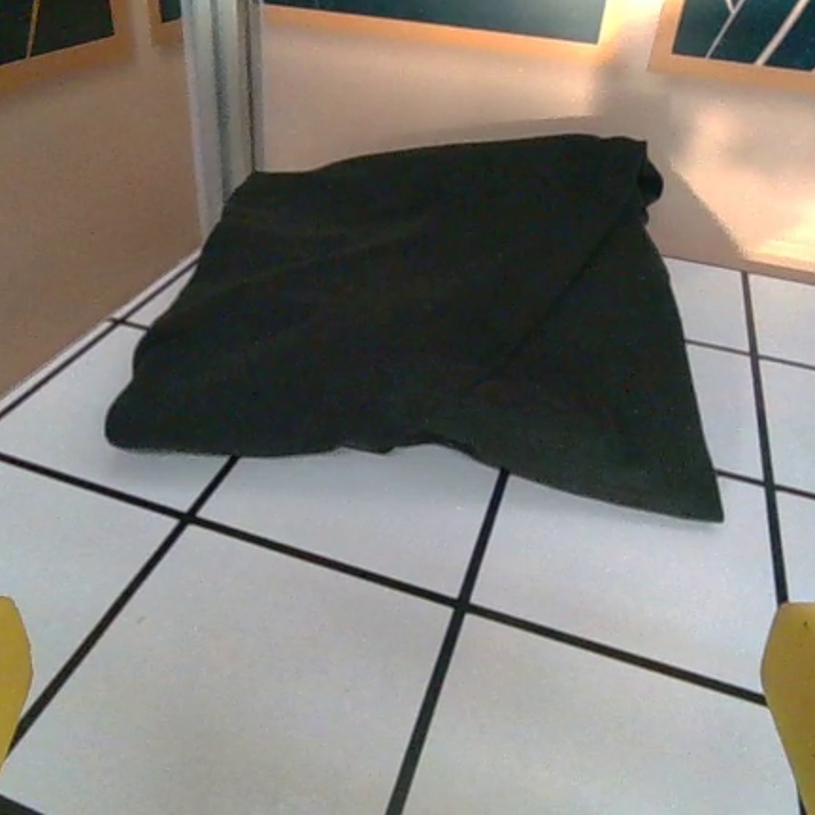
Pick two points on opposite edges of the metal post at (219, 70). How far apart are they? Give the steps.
True size ≈ 4.7 cm
Endpoints: (188, 71), (259, 70)
Size in pixels = √((259 − 188)² + (71 − 70)²) = 71 px
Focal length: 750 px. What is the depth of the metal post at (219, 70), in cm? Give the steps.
Depth = focal length × true size ÷ size in pixels = 750 × 4.7 ÷ 71 = 49.6 cm
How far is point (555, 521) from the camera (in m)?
0.27
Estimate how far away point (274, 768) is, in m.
0.19
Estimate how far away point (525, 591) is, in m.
0.24
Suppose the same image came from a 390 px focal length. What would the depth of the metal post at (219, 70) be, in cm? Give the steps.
Depth = focal length × true size ÷ size in pixels = 390 × 4.7 ÷ 71 = 25.8 cm
